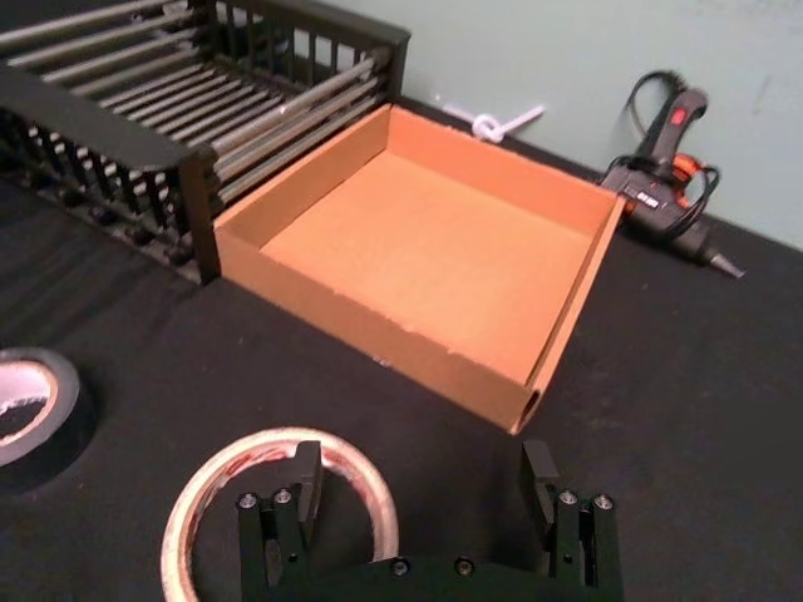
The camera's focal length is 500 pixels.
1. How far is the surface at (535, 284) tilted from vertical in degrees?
89
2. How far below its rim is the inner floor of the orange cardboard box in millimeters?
37
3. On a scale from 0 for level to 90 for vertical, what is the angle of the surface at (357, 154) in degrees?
90
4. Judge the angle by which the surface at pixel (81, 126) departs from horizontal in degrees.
1
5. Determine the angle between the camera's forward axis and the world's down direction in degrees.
44
